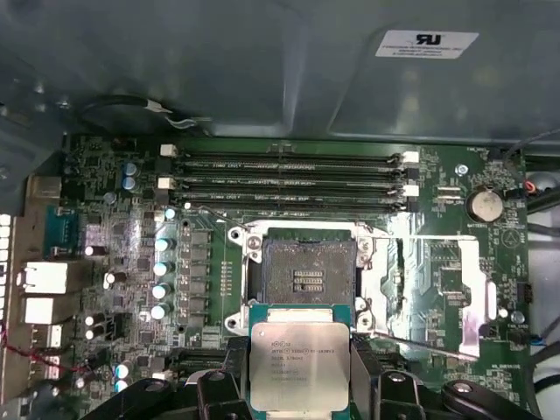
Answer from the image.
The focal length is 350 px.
range to the point at (x=395, y=292):
22.0 centimetres
est. distance the round coin battery located at (x=483, y=206) to the cpu located at (x=299, y=362):
15.6 centimetres
the socket located at (x=304, y=270) to the point at (x=433, y=220) dist:
9.0 centimetres
nearer the camera, the cpu located at (x=299, y=362) or the socket located at (x=304, y=270):
The cpu
direct distance the point at (x=529, y=148)–the point at (x=409, y=395):
21.0 centimetres
the point at (x=318, y=12) camera depth:
10.4 centimetres
